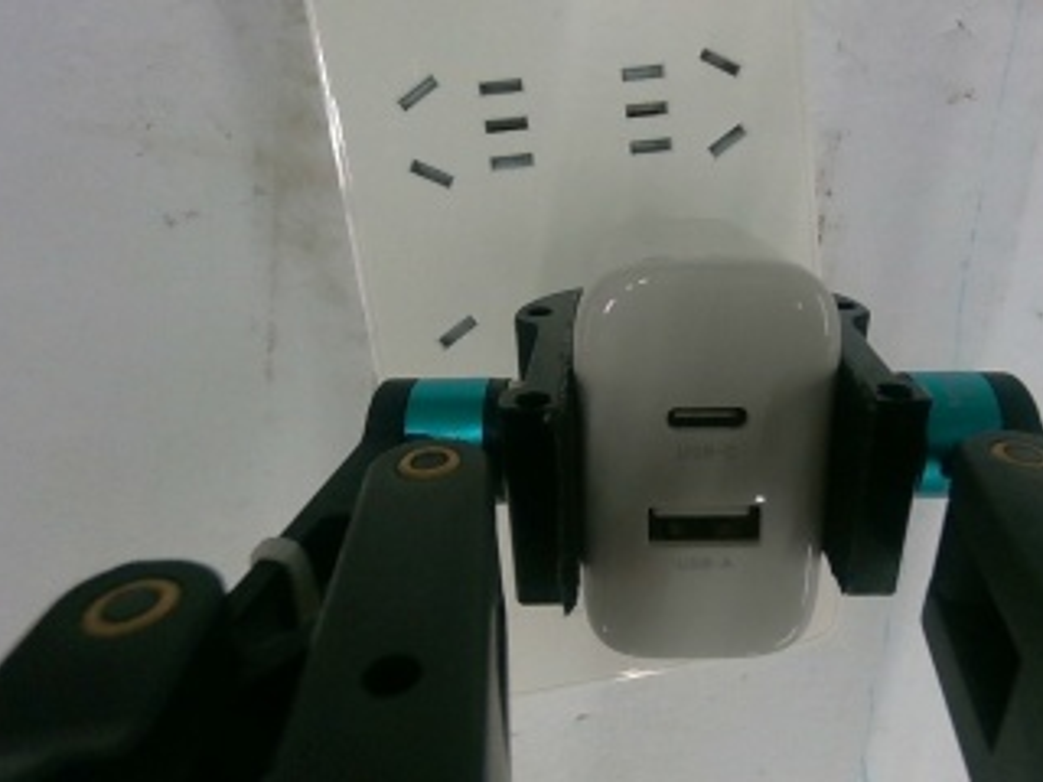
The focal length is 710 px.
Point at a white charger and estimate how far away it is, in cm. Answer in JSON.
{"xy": [708, 330], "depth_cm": 8.7}
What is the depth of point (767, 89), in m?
0.129
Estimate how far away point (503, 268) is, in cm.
12.9
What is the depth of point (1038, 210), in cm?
17.1
